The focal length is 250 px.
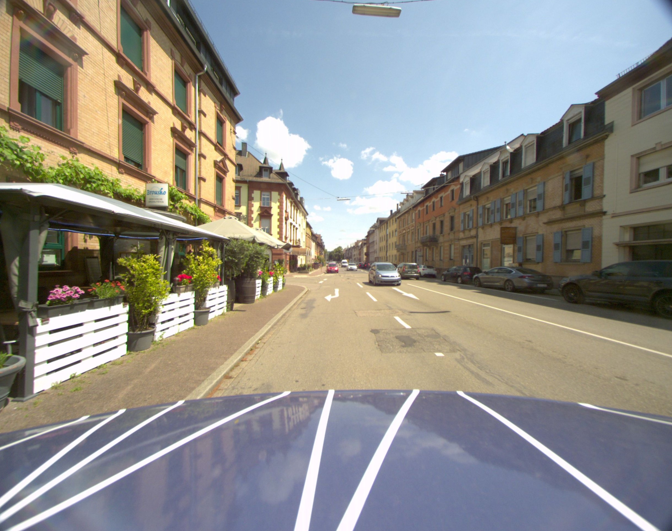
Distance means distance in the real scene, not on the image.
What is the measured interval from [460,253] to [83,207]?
2850 centimetres

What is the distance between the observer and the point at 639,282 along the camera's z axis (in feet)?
25.9

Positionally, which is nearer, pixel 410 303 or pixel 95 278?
pixel 95 278

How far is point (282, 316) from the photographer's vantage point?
7.92m

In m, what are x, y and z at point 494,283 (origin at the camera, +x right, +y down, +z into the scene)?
(9.39, 1.06, 14.99)

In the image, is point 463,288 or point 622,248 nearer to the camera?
point 622,248

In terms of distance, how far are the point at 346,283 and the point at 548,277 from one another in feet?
40.6

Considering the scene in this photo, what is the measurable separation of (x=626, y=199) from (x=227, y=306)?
689 inches

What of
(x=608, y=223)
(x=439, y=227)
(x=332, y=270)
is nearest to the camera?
(x=608, y=223)

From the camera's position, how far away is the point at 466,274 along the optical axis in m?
18.9

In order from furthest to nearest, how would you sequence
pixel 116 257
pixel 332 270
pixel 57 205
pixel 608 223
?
pixel 332 270 → pixel 608 223 → pixel 116 257 → pixel 57 205

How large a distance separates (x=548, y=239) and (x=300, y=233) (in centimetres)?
3702

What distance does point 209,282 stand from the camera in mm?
6087

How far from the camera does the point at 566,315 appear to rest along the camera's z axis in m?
8.13

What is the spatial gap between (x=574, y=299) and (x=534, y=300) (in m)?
1.66

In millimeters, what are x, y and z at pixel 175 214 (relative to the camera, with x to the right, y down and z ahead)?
(-6670, -2084, 10227)

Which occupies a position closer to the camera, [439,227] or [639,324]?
[639,324]

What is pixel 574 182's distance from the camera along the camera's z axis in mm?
14710

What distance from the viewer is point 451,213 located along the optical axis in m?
28.9

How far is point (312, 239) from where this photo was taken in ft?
217

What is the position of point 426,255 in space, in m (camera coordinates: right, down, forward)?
(13.15, -1.49, 36.92)

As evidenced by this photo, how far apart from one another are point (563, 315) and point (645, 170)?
880cm

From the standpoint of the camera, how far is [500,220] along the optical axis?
20380 mm
